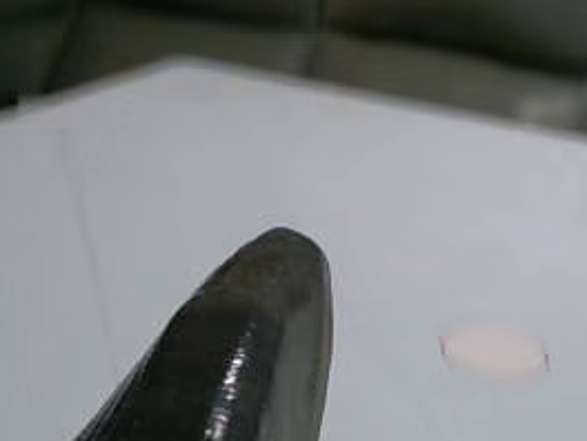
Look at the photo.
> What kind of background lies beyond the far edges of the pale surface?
The background is a dark, blurred area with a greenish-grey tone.
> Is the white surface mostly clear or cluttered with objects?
Mostly clear
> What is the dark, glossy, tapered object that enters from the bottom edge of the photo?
Most likely a gripper finger
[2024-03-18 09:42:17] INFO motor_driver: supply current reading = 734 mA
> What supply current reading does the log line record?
The log line records a supply current reading of 734 mA.
> Work out how far the pink disc at (x=490, y=350) is from the camera's viewpoint.
0.394 m.
> Where along the depth axis is the spot at (x=161, y=390), counting from the camera?
0.068 m.
